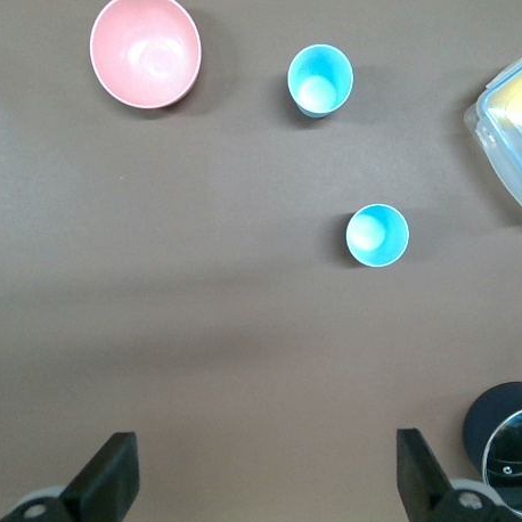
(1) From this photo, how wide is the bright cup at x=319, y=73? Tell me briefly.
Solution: Edge to edge, the bright cup at x=319, y=73 spans 8.3 centimeters.
